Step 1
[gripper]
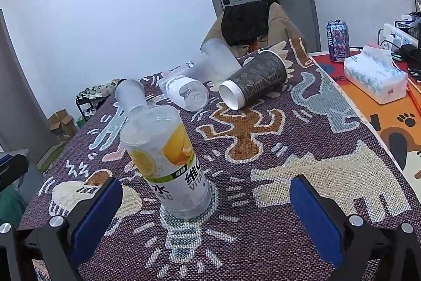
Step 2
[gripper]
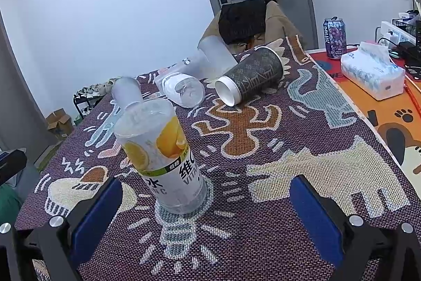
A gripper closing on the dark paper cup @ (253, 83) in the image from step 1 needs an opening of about 75 mm.
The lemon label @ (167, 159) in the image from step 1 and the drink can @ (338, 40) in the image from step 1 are 547 mm apart.
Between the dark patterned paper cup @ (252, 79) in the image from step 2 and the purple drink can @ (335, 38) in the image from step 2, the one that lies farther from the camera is the purple drink can.
